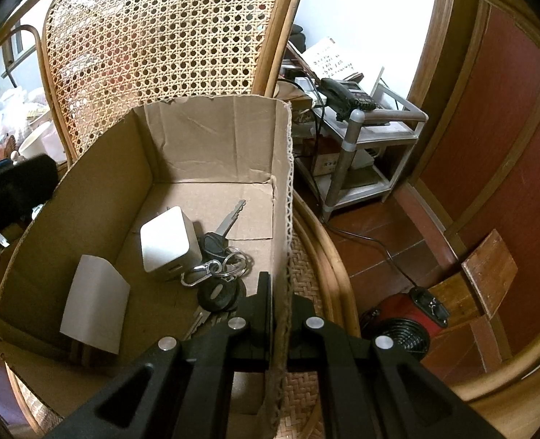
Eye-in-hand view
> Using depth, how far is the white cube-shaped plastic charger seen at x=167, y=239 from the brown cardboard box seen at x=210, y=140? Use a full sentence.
A string stretched from the white cube-shaped plastic charger seen at x=167, y=239 to the brown cardboard box seen at x=210, y=140 would measure 0.108m.
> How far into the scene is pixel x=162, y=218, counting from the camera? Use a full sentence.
From where the picture was taken, pixel x=162, y=218 is about 0.177m away.
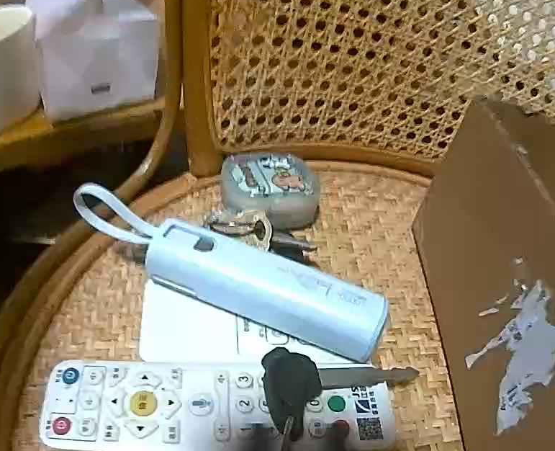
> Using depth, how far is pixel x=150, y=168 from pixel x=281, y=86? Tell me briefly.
A string stretched from pixel x=150, y=168 to pixel x=281, y=86 would measure 0.102m.
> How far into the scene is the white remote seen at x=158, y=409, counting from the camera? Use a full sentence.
From where the picture was taken, the white remote seen at x=158, y=409 is about 0.162m away.
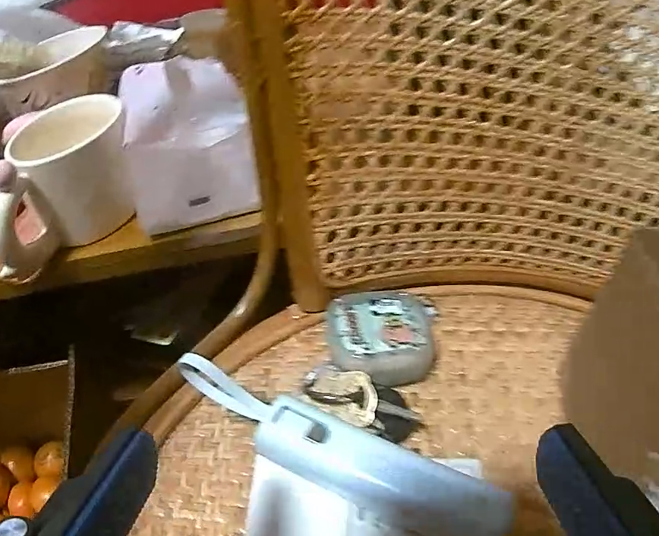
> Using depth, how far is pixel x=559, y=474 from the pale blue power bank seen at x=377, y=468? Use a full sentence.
A string stretched from pixel x=559, y=474 to the pale blue power bank seen at x=377, y=468 would measure 0.097m.
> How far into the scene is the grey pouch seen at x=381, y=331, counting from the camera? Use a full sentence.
From where the picture was taken, the grey pouch seen at x=381, y=331 is about 0.243m away.
